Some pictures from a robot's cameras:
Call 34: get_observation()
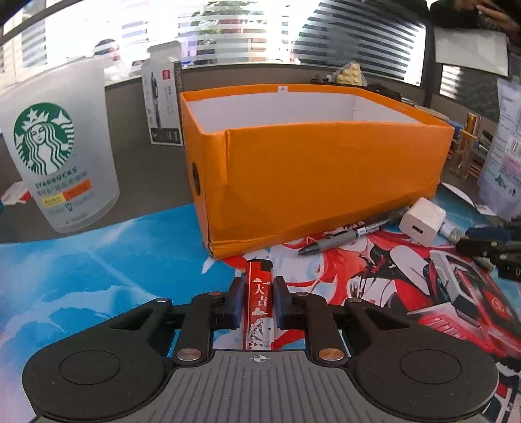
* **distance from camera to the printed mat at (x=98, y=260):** 190 millimetres
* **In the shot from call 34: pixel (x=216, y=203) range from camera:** 157 millimetres
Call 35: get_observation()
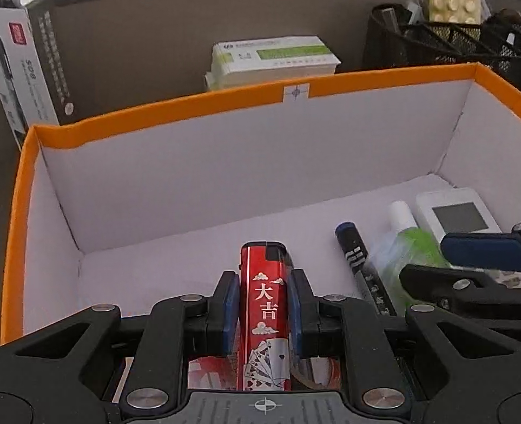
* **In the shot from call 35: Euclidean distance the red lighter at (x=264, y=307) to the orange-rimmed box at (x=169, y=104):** 112 millimetres
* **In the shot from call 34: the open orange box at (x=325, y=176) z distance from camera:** 171 millimetres
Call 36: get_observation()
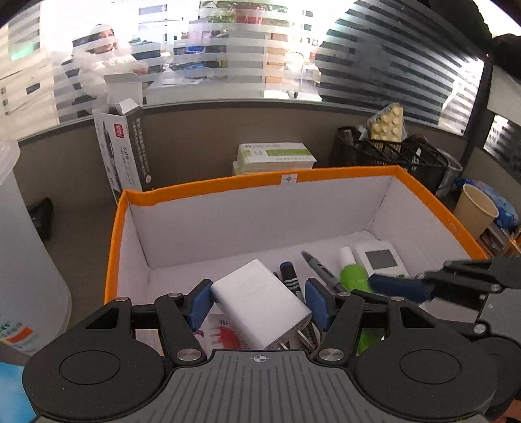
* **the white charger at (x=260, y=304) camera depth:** 131 millimetres
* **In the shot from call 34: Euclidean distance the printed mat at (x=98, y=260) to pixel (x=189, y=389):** 198 millimetres
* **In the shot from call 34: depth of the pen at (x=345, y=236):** 206 millimetres
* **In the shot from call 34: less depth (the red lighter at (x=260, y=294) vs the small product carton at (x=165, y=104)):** the red lighter
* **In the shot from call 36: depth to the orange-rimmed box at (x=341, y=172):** 225 millimetres
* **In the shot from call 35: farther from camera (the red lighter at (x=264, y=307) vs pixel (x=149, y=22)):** pixel (x=149, y=22)
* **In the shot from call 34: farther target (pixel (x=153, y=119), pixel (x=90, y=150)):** pixel (x=153, y=119)
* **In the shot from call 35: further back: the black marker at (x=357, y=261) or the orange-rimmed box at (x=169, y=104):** the black marker
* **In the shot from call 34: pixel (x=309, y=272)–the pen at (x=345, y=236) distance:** 48 millimetres
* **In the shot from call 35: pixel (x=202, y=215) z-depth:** 255 millimetres
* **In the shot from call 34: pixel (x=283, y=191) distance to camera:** 166 millimetres
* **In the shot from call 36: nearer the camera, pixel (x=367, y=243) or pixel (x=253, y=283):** pixel (x=253, y=283)
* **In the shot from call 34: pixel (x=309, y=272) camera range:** 188 millimetres
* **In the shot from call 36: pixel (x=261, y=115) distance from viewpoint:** 303 millimetres
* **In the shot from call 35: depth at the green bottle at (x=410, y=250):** 234 millimetres
